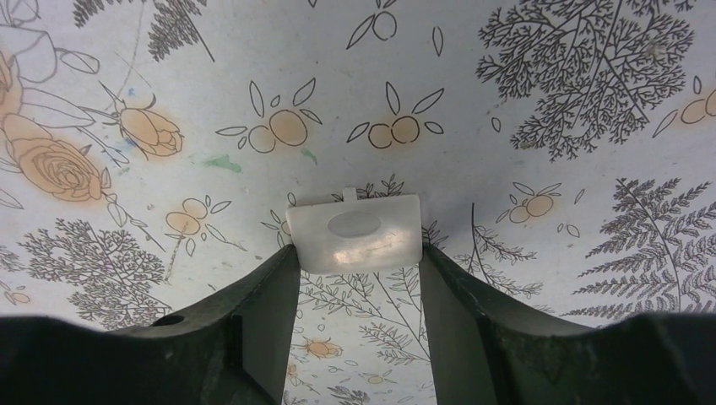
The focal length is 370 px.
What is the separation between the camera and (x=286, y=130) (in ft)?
0.377

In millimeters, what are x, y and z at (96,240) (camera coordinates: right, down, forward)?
(-107, 14, 146)

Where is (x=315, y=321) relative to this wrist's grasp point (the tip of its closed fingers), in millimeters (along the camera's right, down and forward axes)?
(-22, 39, 33)

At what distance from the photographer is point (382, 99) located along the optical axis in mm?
109

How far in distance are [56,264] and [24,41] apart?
9.8cm

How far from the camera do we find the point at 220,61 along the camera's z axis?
10.1cm

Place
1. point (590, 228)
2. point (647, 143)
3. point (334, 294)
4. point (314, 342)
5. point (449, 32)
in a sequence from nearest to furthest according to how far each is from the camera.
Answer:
point (449, 32) < point (647, 143) < point (590, 228) < point (334, 294) < point (314, 342)

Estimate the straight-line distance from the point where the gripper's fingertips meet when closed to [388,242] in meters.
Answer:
0.015

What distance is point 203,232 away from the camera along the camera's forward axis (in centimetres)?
14.3

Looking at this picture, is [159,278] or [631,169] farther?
[159,278]

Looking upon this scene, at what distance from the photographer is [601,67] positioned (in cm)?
10.3

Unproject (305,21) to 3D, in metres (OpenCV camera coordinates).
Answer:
(-0.015, -0.048, 0.095)

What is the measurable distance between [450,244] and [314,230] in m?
0.055

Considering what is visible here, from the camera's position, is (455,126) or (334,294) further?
(334,294)

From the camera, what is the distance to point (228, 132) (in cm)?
11.5

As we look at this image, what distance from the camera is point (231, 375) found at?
0.071 metres

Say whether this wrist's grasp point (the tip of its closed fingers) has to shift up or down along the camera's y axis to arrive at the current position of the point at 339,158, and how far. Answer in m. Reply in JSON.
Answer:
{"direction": "up", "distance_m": 0.034}

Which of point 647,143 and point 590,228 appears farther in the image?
point 590,228

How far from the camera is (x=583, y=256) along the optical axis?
15.3 centimetres

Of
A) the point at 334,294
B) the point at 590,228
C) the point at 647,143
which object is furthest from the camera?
the point at 334,294

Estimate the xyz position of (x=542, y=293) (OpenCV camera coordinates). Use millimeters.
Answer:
(84, 40, 168)

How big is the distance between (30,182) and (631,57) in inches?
7.74

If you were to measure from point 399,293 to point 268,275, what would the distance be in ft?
0.259

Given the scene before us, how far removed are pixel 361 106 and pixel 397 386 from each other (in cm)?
18.7

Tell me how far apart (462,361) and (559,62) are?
0.278 feet

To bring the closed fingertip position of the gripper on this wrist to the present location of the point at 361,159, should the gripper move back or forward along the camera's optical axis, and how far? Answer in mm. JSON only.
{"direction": "back", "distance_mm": 28}

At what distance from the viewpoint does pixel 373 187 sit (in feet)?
0.425
